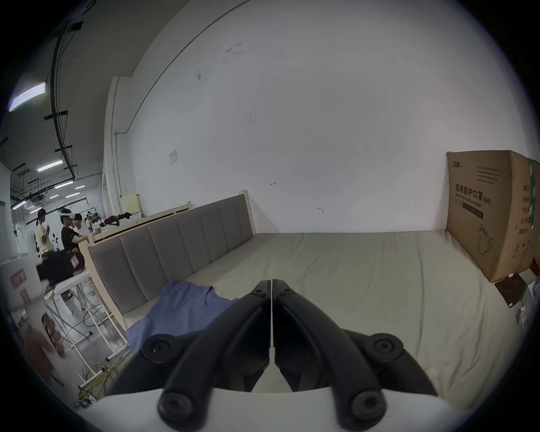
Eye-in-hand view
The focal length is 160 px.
<question>Which of these is closer to the viewer: the paper notice near column 173, row 157 or the point at column 339, row 264? Reply in plain English.</question>
<answer>Weighing the paper notice near column 173, row 157 against the point at column 339, row 264 for camera distance, the nearer is the point at column 339, row 264.</answer>
<question>The point at column 365, row 268 or the point at column 272, row 142: which one is farther away from the camera? Reply in plain English.</question>
<answer>Between the point at column 365, row 268 and the point at column 272, row 142, the object deeper in the scene is the point at column 272, row 142.</answer>
<question>Which is nearer to the camera, would you say: the point at column 227, row 195 or the point at column 385, row 110? Reply in plain English.</question>
<answer>Comparing how far the point at column 227, row 195 and the point at column 385, row 110 are from the camera, the nearer is the point at column 385, row 110.</answer>
<question>How far does the point at column 272, row 142 sit from the paper notice near column 173, row 157? Reply in plain English.</question>
<answer>The real-world distance between the paper notice near column 173, row 157 and the point at column 272, row 142 is approximately 1477 mm.</answer>
